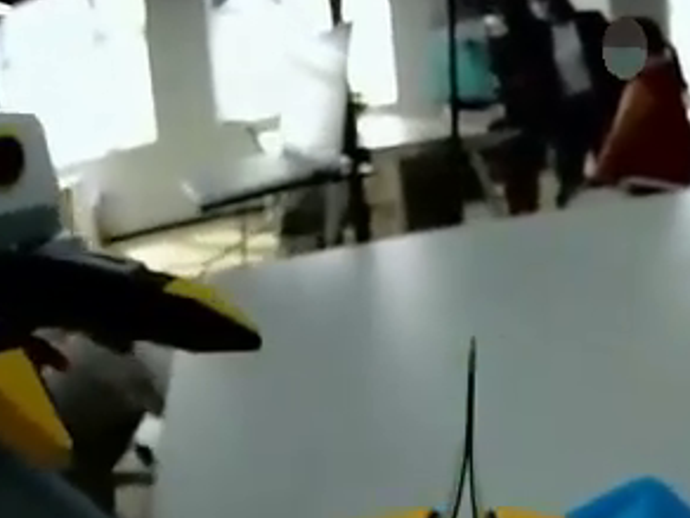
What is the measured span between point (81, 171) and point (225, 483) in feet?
14.54

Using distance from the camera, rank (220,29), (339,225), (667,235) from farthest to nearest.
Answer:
(220,29), (339,225), (667,235)

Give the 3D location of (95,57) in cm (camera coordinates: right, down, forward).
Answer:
(-222.4, -166.1, 369.1)

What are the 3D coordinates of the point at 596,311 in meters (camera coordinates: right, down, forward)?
(0.260, 0.056, 0.473)

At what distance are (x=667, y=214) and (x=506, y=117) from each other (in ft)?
5.34

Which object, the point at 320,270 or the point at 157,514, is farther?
the point at 320,270

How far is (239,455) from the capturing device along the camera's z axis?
35.5 cm

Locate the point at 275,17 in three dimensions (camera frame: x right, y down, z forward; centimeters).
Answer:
(-65.8, -196.6, 380.5)

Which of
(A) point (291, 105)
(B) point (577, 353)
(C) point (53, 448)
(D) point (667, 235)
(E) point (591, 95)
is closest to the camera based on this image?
(C) point (53, 448)

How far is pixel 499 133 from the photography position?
2160mm

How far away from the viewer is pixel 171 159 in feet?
13.32

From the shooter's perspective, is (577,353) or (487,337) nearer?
(577,353)

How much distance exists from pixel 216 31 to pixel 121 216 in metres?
1.75

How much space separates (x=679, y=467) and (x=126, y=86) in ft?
14.55

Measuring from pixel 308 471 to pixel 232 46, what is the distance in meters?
4.08

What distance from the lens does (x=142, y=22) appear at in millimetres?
3671

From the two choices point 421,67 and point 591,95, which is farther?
point 421,67

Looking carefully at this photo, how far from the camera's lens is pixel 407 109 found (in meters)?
4.15

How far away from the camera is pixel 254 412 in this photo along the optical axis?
405mm

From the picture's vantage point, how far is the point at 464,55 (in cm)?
187.1

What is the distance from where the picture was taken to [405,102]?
413.6 centimetres

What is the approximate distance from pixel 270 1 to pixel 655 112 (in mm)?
3277

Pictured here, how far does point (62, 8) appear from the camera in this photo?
3499 mm
